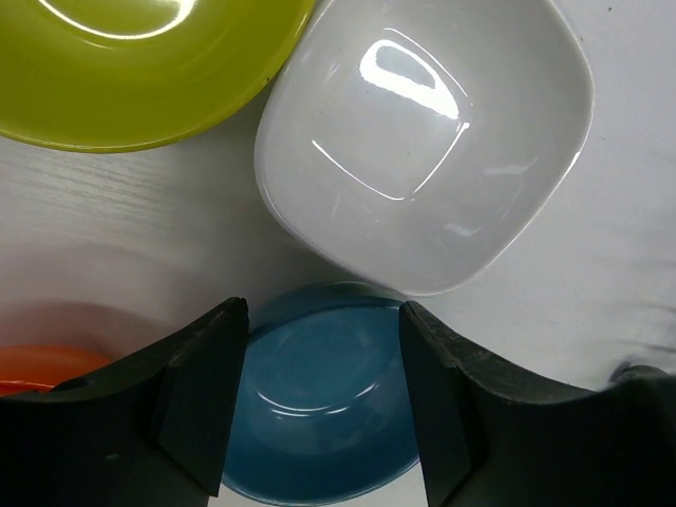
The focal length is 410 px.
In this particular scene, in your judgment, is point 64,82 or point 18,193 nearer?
point 64,82

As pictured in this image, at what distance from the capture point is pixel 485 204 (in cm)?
16.7

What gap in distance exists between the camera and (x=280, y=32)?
10.6 cm

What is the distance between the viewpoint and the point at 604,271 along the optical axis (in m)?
0.240

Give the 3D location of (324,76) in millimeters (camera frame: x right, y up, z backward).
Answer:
(-6, 66, -149)

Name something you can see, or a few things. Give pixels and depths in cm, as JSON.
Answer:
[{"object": "yellow-green bowl", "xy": [127, 63], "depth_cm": 13.0}, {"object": "squarish white bowl", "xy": [423, 148], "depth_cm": 17.4}, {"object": "blue bowl", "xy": [317, 412], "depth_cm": 22.0}]

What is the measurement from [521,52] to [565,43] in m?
0.016

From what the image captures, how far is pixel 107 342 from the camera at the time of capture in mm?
183

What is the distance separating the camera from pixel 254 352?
19.4cm

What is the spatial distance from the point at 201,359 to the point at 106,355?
117mm

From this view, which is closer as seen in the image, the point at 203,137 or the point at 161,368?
the point at 161,368

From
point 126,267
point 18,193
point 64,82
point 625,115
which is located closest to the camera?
point 64,82

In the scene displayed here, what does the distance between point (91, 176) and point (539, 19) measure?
6.34 inches

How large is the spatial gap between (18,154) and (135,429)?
0.128m

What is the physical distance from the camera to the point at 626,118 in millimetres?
196

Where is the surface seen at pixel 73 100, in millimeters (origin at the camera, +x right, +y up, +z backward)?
(-74, 44, -114)

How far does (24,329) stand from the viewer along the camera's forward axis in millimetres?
171

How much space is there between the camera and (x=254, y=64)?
0.110m
